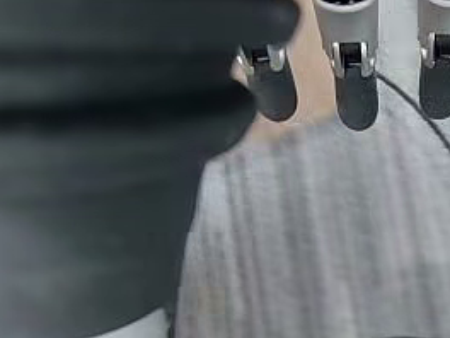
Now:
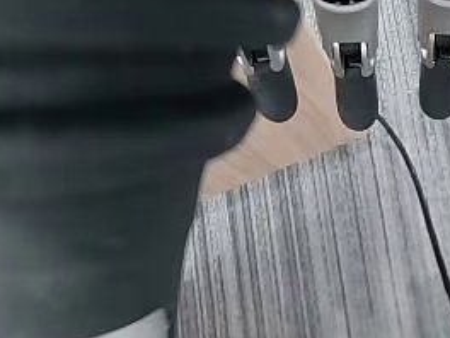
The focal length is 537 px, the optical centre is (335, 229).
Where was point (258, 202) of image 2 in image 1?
[256, 170]
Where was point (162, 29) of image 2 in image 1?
on the gripper
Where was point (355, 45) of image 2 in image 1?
on the gripper
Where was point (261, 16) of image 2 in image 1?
on the gripper
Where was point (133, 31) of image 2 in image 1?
on the gripper
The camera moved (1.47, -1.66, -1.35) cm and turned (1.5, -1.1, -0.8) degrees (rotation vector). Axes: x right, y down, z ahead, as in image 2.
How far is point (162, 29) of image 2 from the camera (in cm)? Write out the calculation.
Same point in image 1: it moves with the camera, so can't triangulate
Depth by eye ~ 5.2 cm
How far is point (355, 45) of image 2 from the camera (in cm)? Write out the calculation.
Same point in image 1: it moves with the camera, so can't triangulate
Depth by eye ~ 14.6 cm
